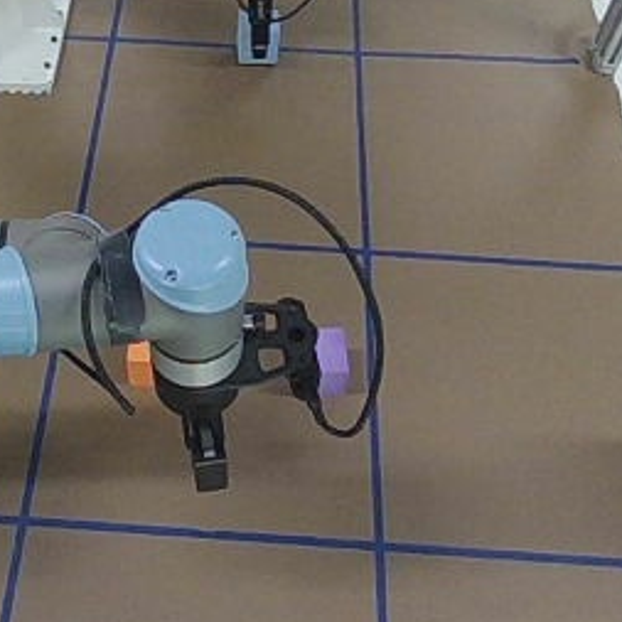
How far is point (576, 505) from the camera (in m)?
1.03
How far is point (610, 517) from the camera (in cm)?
102.4
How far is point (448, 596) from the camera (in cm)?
97.5
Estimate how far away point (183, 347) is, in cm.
65.5
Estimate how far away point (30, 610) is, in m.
0.96
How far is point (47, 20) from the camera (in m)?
1.46
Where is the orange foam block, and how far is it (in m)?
(141, 377), 1.099 m
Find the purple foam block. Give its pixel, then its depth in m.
(335, 379), 1.081 m
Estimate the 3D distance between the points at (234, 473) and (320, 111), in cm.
59.9
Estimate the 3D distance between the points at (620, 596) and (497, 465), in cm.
18.1
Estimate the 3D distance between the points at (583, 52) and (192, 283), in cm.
110.8
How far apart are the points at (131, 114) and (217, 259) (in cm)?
83.1
